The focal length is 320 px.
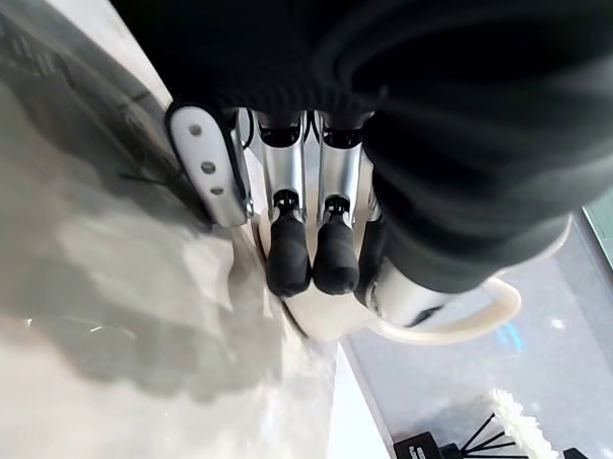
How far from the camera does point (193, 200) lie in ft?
0.387

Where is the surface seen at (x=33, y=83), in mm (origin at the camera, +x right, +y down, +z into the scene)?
(-61, -33, 76)

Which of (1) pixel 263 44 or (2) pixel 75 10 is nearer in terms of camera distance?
(1) pixel 263 44

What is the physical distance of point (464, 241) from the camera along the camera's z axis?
6.4cm

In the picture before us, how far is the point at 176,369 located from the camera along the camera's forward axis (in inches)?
2.75

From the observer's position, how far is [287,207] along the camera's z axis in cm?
15.0

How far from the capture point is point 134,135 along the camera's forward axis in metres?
0.101

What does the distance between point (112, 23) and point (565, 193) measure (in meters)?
0.150

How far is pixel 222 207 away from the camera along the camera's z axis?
10.7 cm

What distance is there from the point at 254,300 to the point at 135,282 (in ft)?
0.230

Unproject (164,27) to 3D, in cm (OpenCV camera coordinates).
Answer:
(-2.7, -3.8, 6.4)

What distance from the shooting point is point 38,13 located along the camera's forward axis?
0.081 meters

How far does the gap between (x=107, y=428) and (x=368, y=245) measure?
0.274ft

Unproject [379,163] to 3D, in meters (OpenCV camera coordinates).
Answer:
(0.016, -0.014, 0.070)

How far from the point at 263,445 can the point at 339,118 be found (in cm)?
10.6

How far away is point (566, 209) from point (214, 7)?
0.238 ft

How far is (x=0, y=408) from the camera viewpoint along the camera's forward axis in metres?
0.038

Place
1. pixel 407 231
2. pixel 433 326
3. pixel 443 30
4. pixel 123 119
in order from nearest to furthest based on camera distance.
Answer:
1. pixel 443 30
2. pixel 407 231
3. pixel 123 119
4. pixel 433 326

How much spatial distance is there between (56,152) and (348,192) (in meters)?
0.102

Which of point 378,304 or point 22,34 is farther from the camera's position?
point 378,304

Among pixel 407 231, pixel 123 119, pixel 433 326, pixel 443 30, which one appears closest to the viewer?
pixel 443 30

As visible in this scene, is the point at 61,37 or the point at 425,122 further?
the point at 61,37

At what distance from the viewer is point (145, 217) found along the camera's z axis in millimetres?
84
